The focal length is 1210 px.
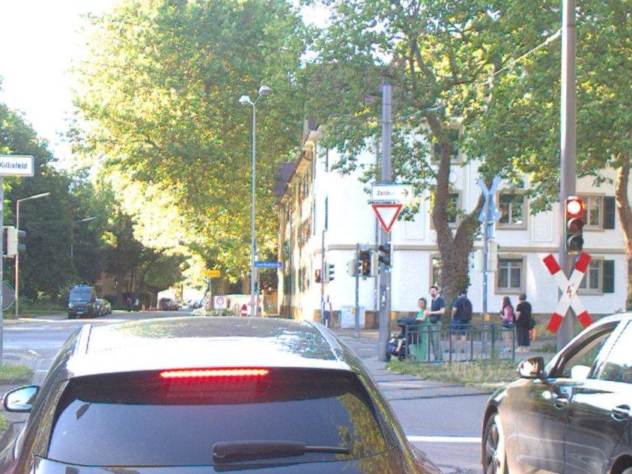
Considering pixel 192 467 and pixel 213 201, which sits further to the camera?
pixel 213 201

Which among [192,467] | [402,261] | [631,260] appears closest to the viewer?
[192,467]

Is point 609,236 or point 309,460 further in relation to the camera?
point 609,236

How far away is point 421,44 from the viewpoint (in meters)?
50.2

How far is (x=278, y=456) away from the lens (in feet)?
12.3

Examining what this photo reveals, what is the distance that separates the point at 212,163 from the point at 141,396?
2321 inches

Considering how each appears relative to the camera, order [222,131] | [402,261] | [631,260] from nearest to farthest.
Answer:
[631,260] → [402,261] → [222,131]

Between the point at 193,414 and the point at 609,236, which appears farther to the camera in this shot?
the point at 609,236

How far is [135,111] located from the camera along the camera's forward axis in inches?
2422

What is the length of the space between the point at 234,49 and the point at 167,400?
5934cm

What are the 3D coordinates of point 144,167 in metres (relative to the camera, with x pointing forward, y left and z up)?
(64.09, 9.17, 3.56)

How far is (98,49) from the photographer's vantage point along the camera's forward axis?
64352 millimetres

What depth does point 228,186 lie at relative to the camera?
203 feet

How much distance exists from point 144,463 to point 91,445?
22 cm

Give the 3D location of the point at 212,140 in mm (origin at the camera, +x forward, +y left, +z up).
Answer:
(62965, 5394, 4793)

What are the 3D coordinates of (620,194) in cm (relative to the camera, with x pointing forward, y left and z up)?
(5001, -1214, 161)

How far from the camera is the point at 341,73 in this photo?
42.8 meters

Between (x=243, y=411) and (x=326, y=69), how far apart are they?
40810 millimetres

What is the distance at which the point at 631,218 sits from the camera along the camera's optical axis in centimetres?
5008

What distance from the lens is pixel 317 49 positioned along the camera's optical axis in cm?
4264

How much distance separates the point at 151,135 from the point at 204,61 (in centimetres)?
460

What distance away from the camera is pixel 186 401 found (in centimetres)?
399

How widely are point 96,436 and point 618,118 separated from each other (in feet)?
102
